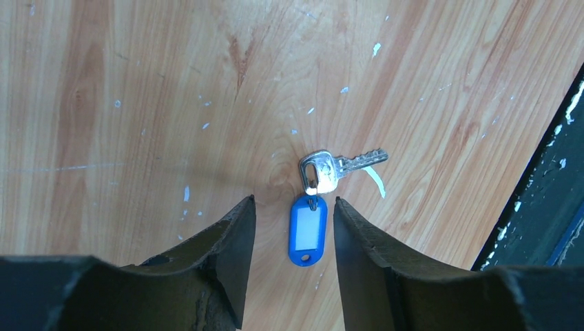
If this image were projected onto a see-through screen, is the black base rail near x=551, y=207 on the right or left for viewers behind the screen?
left
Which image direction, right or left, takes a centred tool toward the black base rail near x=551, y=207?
right
